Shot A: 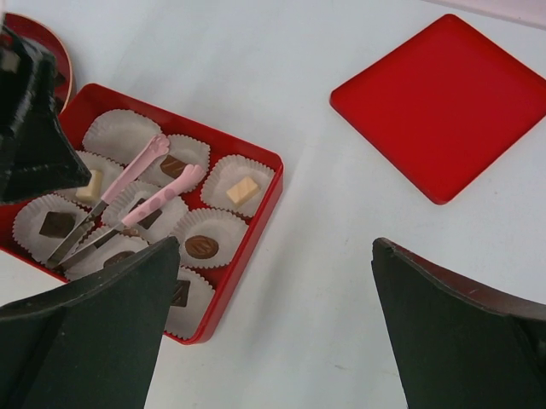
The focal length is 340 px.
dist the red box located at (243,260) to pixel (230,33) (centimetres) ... 34.0
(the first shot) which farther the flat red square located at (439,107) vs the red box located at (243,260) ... flat red square
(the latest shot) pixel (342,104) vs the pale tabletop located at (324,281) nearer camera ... pale tabletop located at (324,281)
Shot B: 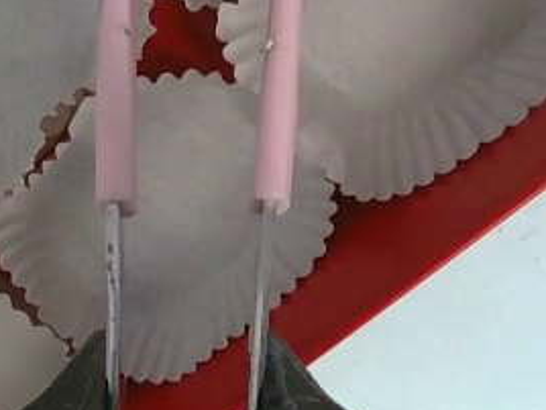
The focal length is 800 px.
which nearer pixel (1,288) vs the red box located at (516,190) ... red box located at (516,190)
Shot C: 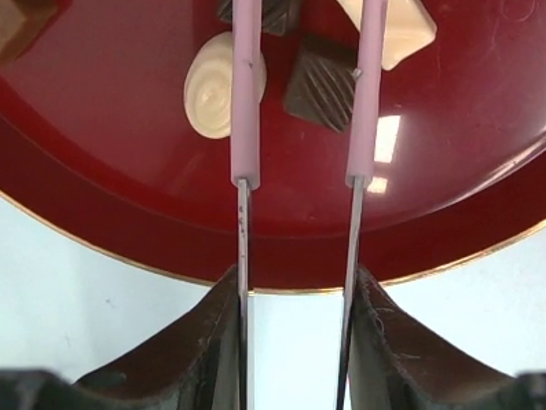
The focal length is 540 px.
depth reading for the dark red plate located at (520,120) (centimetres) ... 18.1
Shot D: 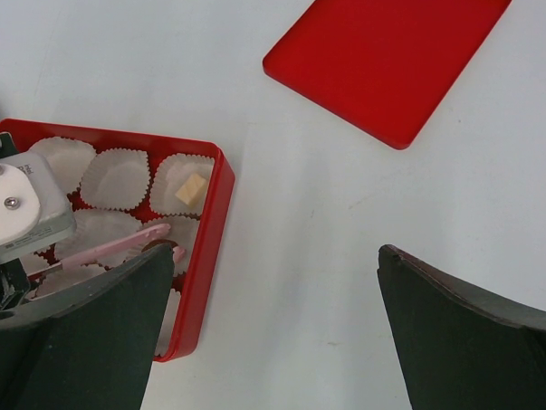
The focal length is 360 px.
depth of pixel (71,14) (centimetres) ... 49.8
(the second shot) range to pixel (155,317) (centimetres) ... 21.4
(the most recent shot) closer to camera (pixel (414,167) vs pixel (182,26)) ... pixel (414,167)
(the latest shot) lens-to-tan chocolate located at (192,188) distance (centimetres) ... 37.2
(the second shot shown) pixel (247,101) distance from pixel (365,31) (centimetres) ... 3.2
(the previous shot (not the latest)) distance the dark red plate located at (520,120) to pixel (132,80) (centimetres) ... 14.2
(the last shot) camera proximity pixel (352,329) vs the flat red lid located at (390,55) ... pixel (352,329)
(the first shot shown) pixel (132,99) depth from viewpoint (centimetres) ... 37.0
